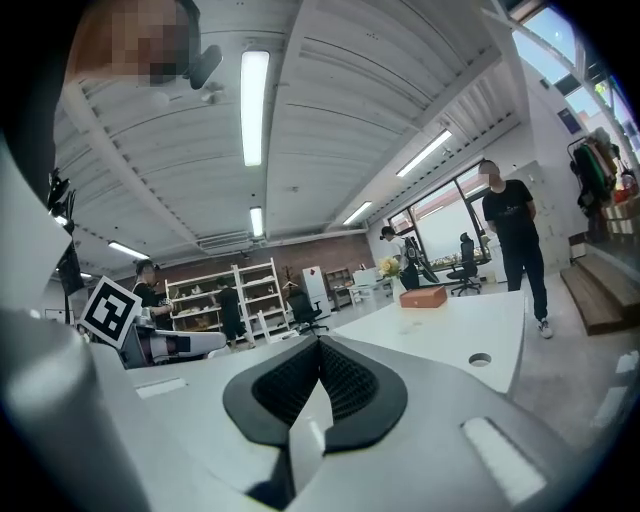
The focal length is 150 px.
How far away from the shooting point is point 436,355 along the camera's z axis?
334 millimetres

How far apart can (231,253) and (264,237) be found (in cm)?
111.5

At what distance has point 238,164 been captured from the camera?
1.744 metres

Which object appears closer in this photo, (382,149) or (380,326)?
(380,326)

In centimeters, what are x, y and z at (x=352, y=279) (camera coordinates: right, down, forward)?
(109.1, 63.8, 500.7)

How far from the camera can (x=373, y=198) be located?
3.863 metres

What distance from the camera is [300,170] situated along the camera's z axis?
2.259 metres

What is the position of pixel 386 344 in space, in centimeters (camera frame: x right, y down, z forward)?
(25.5, 32.2, 51.1)

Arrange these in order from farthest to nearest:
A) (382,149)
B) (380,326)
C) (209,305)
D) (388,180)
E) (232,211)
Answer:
(209,305)
(388,180)
(232,211)
(382,149)
(380,326)

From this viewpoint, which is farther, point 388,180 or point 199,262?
point 199,262

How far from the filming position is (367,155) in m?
2.211

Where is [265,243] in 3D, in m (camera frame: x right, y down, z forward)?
(-1.569, -0.492, 4.188)

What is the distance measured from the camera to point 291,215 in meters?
3.749

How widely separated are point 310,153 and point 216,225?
2.626 m

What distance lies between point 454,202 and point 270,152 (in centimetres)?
410.8

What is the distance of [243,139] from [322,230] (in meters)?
3.898

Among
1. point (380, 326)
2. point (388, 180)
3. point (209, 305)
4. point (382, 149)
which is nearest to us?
point (380, 326)

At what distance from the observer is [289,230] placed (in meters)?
4.477

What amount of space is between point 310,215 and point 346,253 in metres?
1.906

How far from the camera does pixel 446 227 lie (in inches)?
125.96

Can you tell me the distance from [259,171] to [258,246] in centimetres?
252.9

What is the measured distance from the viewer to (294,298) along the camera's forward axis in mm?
3504

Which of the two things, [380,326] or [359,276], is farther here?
[359,276]
